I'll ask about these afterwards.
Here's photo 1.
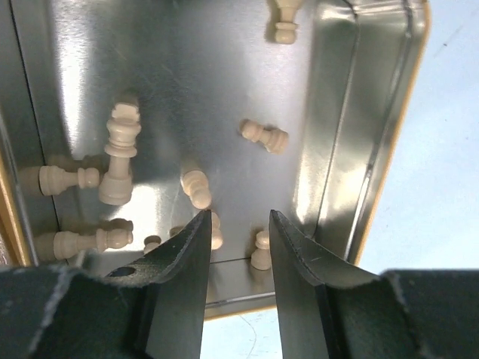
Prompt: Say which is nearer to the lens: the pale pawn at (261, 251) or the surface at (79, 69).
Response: the surface at (79, 69)

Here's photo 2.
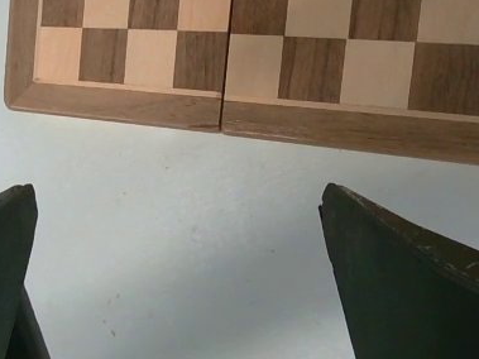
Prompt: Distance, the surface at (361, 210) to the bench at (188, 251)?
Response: 7.3 inches

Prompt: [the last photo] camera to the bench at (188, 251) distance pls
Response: 11.6 inches

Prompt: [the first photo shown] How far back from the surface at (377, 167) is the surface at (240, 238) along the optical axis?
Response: 2.1 inches

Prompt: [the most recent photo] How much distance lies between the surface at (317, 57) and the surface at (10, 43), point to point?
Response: 7.2 inches

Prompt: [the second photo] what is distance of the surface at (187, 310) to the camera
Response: 11.8 inches

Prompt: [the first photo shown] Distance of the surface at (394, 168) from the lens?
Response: 9.5 inches

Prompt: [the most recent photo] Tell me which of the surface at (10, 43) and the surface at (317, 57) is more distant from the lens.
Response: the surface at (10, 43)

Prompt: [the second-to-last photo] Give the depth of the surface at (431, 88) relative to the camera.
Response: 8.6 inches

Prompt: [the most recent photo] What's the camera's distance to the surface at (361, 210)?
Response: 4.8 inches

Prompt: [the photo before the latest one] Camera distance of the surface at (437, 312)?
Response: 1.2 inches

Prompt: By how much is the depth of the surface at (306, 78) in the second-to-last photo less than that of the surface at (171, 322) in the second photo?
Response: 4.7 inches

